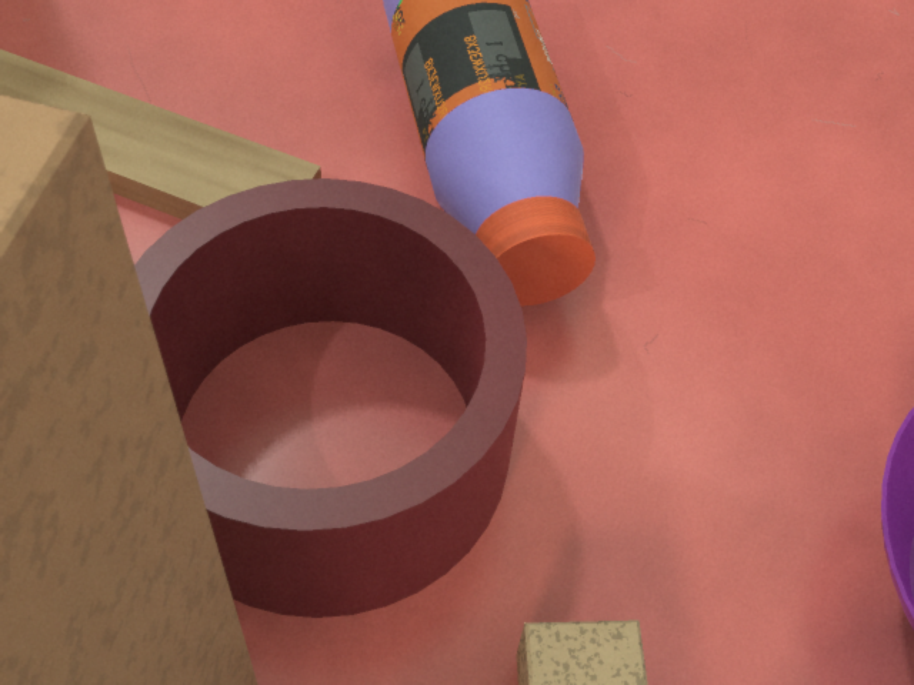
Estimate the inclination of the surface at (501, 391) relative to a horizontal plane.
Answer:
0 deg
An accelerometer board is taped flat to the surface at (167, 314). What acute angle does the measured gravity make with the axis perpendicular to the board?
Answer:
90 deg
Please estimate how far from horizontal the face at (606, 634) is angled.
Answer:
0 deg
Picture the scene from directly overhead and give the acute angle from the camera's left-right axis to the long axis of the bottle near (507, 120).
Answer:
78 deg
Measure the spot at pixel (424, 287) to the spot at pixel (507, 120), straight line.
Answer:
51 millimeters
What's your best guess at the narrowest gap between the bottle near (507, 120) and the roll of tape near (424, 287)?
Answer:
8 millimeters
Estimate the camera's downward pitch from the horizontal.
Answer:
56 deg
